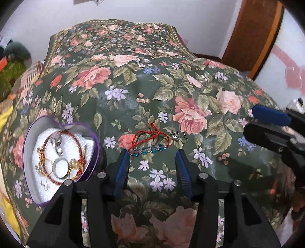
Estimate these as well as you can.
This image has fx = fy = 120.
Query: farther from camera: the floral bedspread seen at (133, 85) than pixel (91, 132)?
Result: Yep
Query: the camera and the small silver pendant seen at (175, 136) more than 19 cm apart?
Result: Nope
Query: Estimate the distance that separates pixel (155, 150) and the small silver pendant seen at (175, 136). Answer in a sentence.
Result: In the real scene, pixel (155, 150) and the small silver pendant seen at (175, 136) are separated by 3.2 cm, point to point.
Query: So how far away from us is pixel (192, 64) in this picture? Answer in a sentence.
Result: Seen from the camera, pixel (192, 64) lies at a depth of 24.4 cm.
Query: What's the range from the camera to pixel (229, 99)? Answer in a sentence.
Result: Measured from the camera, pixel (229, 99) is 15.0 cm away.
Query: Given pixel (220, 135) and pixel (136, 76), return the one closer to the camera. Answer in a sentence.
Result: Between pixel (220, 135) and pixel (136, 76), the lens is nearest to pixel (220, 135).
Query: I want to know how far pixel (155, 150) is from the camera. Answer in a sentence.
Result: Relative to the camera, pixel (155, 150) sits at a depth of 13.3 cm.
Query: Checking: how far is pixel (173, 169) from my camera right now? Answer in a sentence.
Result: The estimated depth of pixel (173, 169) from the camera is 12.2 cm.
